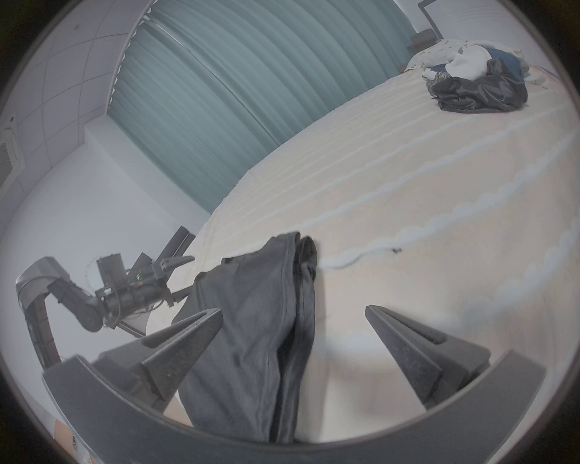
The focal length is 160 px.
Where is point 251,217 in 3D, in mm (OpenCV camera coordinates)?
(-102, -38, 414)

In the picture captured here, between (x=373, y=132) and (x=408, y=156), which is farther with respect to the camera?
(x=373, y=132)

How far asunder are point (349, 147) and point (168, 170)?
2.58 metres

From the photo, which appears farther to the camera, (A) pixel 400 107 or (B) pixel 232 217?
(B) pixel 232 217

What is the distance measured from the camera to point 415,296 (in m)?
0.09

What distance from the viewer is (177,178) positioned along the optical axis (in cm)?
195.4

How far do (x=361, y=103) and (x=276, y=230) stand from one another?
759 mm

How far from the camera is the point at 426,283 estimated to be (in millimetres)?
85

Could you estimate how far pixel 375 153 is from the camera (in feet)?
0.75

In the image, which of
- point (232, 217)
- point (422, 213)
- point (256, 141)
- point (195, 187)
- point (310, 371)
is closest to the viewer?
point (310, 371)

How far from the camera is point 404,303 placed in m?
0.09

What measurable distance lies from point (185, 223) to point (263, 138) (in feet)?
5.32

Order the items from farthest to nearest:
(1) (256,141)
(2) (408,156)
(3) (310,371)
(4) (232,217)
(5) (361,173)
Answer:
(1) (256,141)
(4) (232,217)
(5) (361,173)
(2) (408,156)
(3) (310,371)

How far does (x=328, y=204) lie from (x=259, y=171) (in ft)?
2.72

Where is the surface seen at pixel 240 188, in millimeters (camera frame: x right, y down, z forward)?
(-302, -270, 928)

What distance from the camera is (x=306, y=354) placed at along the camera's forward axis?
104mm

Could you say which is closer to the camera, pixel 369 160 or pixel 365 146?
pixel 369 160

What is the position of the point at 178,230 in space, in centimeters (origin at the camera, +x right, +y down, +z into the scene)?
(-160.2, -2.3, 195.9)

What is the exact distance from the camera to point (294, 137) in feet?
3.36

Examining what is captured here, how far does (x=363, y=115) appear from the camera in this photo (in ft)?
1.34

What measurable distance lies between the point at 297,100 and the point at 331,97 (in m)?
0.31

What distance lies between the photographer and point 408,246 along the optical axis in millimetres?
112

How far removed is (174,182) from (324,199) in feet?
8.68
